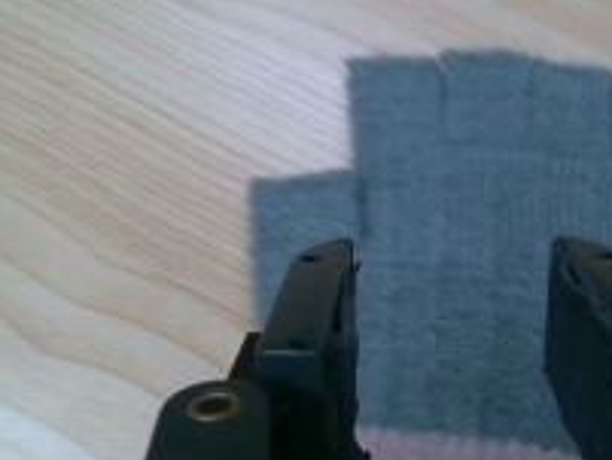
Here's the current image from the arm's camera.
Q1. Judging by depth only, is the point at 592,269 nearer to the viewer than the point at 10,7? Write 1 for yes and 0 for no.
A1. 1

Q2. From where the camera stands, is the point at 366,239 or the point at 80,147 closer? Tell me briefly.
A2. Closer: the point at 366,239

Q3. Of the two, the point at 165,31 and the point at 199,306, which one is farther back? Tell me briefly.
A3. the point at 165,31

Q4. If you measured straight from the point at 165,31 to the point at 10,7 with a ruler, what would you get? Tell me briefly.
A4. Approximately 5.4 cm.

